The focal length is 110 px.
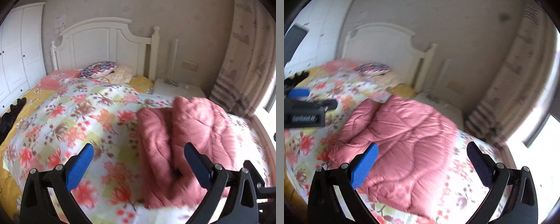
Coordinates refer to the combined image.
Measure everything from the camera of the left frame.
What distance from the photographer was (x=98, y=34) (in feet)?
3.21

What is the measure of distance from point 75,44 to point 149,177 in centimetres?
160.5

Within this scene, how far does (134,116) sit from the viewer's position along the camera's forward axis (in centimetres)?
43.8

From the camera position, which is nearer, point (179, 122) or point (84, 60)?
point (179, 122)

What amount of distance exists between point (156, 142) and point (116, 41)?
1.18m

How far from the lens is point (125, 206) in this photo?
18.8cm

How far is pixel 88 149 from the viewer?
0.321 feet

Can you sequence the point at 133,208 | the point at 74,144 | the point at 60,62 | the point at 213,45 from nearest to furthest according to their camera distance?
the point at 133,208 < the point at 74,144 < the point at 213,45 < the point at 60,62

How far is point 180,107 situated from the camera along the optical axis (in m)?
0.27

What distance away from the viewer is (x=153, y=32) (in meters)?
0.90

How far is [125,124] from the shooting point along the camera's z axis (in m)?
0.40

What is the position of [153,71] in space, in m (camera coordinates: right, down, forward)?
(0.169, -0.437, 1.124)

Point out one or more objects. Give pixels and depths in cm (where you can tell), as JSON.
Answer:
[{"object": "dark garment", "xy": [11, 115]}, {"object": "white headboard", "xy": [103, 44], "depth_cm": 104.9}, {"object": "curtain", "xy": [245, 67]}, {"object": "pink quilted padded coat", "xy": [189, 138], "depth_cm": 21.8}, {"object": "white nightstand", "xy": [178, 87], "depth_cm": 103.8}, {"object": "floral bedspread", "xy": [76, 120], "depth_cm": 33.6}]

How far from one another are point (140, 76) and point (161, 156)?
1.09 meters

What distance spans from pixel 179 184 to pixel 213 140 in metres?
0.15

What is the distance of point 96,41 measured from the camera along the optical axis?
1.03m

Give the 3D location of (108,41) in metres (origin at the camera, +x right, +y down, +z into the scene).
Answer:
(-0.327, -0.788, 1.018)

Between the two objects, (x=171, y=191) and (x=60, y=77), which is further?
(x=60, y=77)
